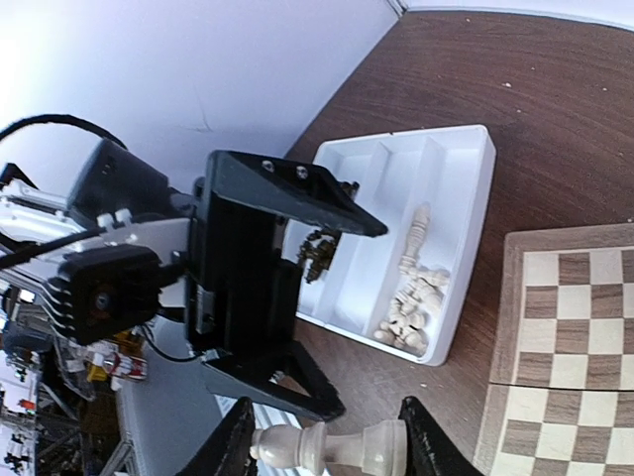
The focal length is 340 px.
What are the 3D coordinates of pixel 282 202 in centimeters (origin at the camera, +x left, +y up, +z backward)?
(1.6, 1.3, -13.6)

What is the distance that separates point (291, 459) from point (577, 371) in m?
0.251

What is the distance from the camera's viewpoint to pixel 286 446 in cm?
7.7

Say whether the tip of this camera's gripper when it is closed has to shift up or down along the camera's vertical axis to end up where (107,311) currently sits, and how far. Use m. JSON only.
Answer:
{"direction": "up", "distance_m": 0.022}

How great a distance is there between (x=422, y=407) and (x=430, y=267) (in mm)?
294

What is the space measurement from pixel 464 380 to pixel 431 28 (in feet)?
2.015

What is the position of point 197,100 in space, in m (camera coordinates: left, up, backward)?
(0.246, 0.266, -0.601)

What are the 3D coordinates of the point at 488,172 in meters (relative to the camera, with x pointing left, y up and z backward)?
(-0.189, 0.071, -0.345)

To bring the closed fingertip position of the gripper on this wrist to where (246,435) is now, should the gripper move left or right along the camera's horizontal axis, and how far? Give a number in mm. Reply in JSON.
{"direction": "left", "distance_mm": 22}

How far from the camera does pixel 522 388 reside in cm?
22.6

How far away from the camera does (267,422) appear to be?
412 millimetres

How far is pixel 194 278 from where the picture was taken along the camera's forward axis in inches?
6.82

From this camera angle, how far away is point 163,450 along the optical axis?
0.537 meters

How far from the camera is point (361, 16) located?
66.6 centimetres

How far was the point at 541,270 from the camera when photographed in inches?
10.14

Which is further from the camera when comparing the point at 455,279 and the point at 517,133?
the point at 517,133

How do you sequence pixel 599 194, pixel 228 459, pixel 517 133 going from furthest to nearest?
pixel 517 133 > pixel 599 194 > pixel 228 459

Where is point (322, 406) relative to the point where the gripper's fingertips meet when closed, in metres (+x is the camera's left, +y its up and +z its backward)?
(0.001, -0.026, -0.053)

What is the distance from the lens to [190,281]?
0.176 metres

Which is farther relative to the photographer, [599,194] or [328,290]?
[328,290]

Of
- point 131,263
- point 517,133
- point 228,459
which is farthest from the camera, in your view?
point 517,133

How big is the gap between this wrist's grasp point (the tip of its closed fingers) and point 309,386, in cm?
7.7

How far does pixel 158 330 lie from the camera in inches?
29.01

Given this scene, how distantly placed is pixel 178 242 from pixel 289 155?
51.7 cm

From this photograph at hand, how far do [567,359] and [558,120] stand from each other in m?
0.274

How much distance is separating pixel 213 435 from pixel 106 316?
8.6cm

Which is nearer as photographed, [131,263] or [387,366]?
[131,263]
